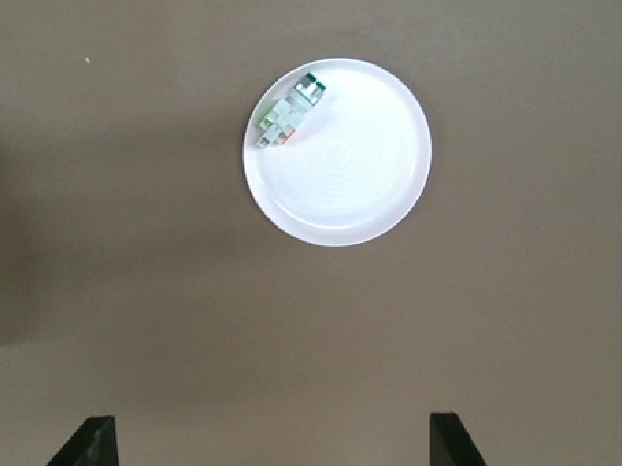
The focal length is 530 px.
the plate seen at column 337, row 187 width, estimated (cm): 19
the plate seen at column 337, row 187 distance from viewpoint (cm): 54
